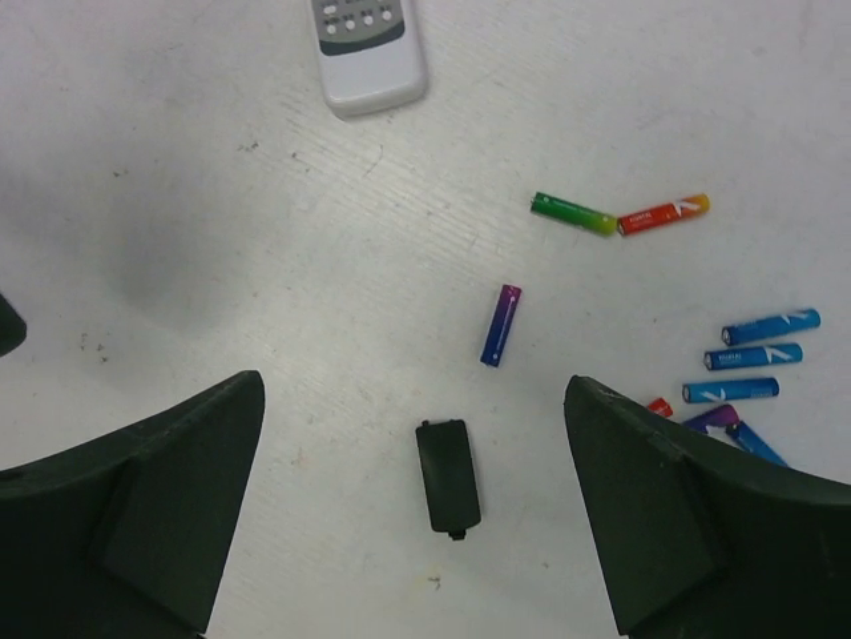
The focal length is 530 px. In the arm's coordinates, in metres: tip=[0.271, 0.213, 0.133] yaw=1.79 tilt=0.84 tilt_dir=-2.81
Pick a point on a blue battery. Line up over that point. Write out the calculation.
Blue battery: at (799, 320)
Where the gripper would land: (447, 344)
Offset right in the image ≈ 0.173 m
Offset up in the image ≈ 0.016 m
Image right, in the arm's axes = (cos(yaw), sin(yaw)) = (cos(1.79), sin(1.79)) = (-0.217, 0.976)
Image up, in the arm's axes = (-sin(yaw), cos(yaw)) = (-0.976, -0.217)
Move = offset right · image right + offset up · image up = 0.173 · (-0.217, 0.976) + 0.016 · (-0.976, -0.217) = (-0.053, 0.165) m
Target = tip + move = (0.271, 0.213) + (-0.053, 0.165) = (0.218, 0.378) m
Distance to move = √((-0.053)² + 0.165²) = 0.173 m
Lined up to begin with (within 0.02 m)? 0.173 ≥ 0.02, so no
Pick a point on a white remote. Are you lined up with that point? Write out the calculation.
White remote: at (367, 39)
Where the gripper would land: (447, 344)
Offset right in the image ≈ -0.040 m
Offset up in the image ≈ 0.155 m
Image right, in the arm's axes = (cos(yaw), sin(yaw)) = (cos(1.79), sin(1.79)) = (-0.217, 0.976)
Image up, in the arm's axes = (-sin(yaw), cos(yaw)) = (-0.976, -0.217)
Move = offset right · image right + offset up · image up = -0.040 · (-0.217, 0.976) + 0.155 · (-0.976, -0.217) = (-0.143, -0.073) m
Target = tip + move = (0.271, 0.213) + (-0.143, -0.073) = (0.128, 0.140) m
Distance to move = √((-0.143)² + (-0.073)²) = 0.161 m
Lined up (within 0.02 m)? 0.161 ≥ 0.02, so no
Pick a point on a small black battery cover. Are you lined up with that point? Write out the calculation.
Small black battery cover: at (442, 442)
Where the gripper would land: (447, 344)
Offset right in the image ≈ -0.002 m
Offset up in the image ≈ -0.051 m
Image right, in the arm's axes = (cos(yaw), sin(yaw)) = (cos(1.79), sin(1.79)) = (-0.217, 0.976)
Image up, in the arm's axes = (-sin(yaw), cos(yaw)) = (-0.976, -0.217)
Move = offset right · image right + offset up · image up = -0.002 · (-0.217, 0.976) + (-0.051) · (-0.976, -0.217) = (0.050, 0.009) m
Target = tip + move = (0.271, 0.213) + (0.050, 0.009) = (0.321, 0.222) m
Distance to move = √(0.050² + 0.009²) = 0.051 m
Lined up (within 0.02 m)? 0.051 ≥ 0.02, so no
